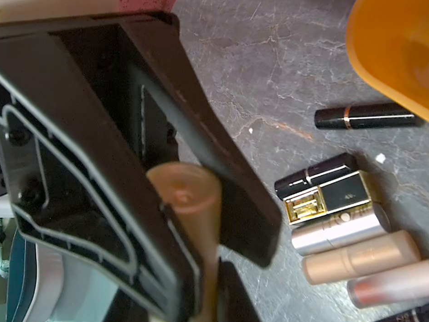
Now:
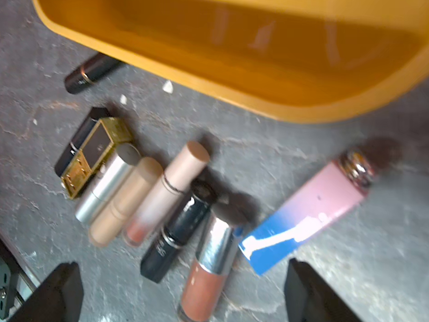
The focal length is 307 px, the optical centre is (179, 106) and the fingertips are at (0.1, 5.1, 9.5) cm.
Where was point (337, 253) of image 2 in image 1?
out of view
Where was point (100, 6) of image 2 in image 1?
[404, 61]
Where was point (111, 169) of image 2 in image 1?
[356, 222]
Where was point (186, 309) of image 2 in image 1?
out of view
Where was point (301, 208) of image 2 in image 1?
out of view
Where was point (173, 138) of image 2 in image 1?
out of view
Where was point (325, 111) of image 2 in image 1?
out of view
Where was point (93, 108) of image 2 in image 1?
[340, 151]
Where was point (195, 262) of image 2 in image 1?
out of view
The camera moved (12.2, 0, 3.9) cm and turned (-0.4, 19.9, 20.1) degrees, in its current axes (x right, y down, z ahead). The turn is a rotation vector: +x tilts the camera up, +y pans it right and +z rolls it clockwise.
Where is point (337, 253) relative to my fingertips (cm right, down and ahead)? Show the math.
Same point in image 1: out of view, so can't triangulate
Estimated depth ≈ 16.1 cm
Right of the camera ≈ 8.3 cm
Down from the camera ≈ 7.2 cm
Offset = (right, down, depth) - fingertips = (8.3, 7.2, 16.1) - (0.1, 5.1, 9.5) = (8.2, 2.1, 6.6) cm
Between the fingers? no
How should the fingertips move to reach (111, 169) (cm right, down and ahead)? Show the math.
Same point in image 1: (356, 222)
Lens distortion: small
With the camera's turn undone = (356, 222) rotated by (0.4, -19.9, -20.1) degrees = (259, 163)
Disparity in x = 259 - 111 = 148 px
Pixels from centre = 259 - 179 = 80 px
Depth = (focal length · move right - pixels from centre · move ahead) / disparity = (307 · 12.2 - 80 · 3.9) / 148 = (3745.4 - 312) / 148 = 3433.4 / 148 = 23.2 cm
Right of the camera ≈ -5.1 cm
Down from the camera ≈ 4.4 cm
Offset = (right, down, depth) - fingertips = (-5.1, 4.4, 23.2) - (0.1, 5.1, 9.5) = (-5.2, -0.7, 13.7) cm
Between the fingers? no
